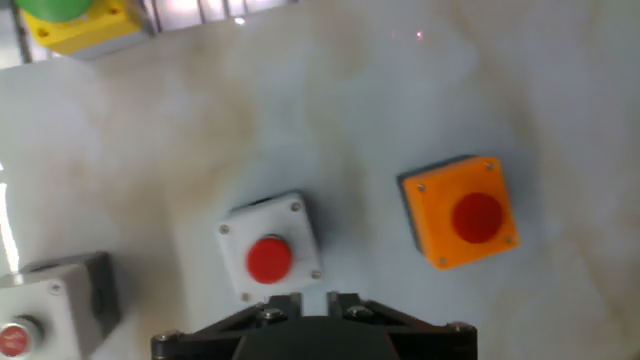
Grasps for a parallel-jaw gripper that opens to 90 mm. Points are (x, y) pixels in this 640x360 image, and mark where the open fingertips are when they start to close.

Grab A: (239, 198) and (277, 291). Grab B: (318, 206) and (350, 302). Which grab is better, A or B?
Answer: A

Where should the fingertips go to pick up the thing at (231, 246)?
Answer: [[220, 259], [321, 227]]

